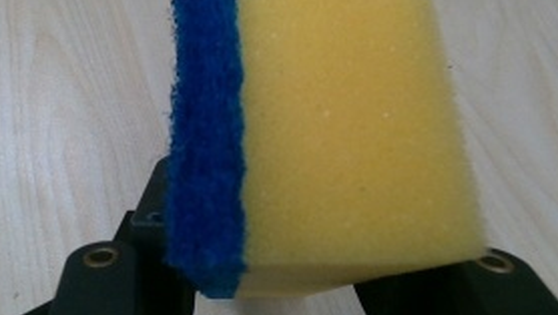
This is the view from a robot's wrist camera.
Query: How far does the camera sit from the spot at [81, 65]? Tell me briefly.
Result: 171 millimetres, roughly.
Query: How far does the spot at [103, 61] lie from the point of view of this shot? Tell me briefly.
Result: Estimated at 173 millimetres.
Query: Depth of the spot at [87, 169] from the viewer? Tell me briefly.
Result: Approximately 158 millimetres.
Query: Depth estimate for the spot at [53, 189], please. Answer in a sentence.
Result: It's roughly 154 millimetres from the lens.
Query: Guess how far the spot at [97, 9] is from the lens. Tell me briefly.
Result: Close to 181 millimetres.
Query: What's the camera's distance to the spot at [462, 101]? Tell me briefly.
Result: 181 millimetres or so.
